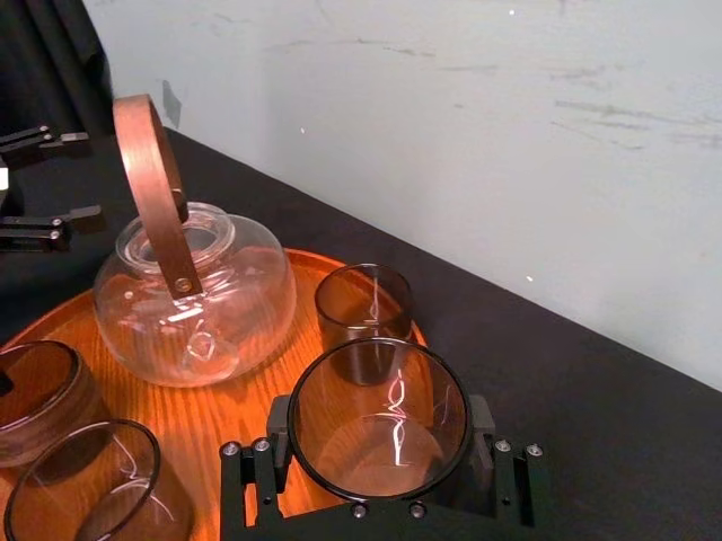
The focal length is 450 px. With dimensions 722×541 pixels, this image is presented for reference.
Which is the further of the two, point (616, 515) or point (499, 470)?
point (616, 515)

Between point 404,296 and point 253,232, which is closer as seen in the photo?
point 404,296

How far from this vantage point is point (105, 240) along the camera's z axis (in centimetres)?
48.7

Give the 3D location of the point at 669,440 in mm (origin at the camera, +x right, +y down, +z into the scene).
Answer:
(187, 100, 269)

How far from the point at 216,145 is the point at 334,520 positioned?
649 mm

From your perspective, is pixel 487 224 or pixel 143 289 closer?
pixel 143 289

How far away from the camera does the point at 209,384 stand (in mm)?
317

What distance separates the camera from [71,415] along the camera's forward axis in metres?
0.25

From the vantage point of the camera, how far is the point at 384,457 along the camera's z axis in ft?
0.62

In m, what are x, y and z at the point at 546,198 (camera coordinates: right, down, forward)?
(0.137, -0.059, 0.331)

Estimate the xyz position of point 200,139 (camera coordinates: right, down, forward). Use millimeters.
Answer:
(-259, -219, 700)

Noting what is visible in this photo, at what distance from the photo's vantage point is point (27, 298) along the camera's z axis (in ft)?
1.35

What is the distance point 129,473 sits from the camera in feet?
0.85

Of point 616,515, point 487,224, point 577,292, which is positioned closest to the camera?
point 616,515

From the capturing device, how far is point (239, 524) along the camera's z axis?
5.29 inches

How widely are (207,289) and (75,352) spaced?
87mm

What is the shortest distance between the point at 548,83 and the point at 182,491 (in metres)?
0.33

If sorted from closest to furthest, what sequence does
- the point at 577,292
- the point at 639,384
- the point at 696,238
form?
the point at 696,238 < the point at 639,384 < the point at 577,292

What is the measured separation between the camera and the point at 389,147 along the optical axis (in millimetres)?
422

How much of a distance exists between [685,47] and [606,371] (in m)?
0.20

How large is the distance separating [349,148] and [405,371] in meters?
0.33

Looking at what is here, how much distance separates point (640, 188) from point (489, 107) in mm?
119

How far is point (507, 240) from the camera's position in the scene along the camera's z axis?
0.37 meters
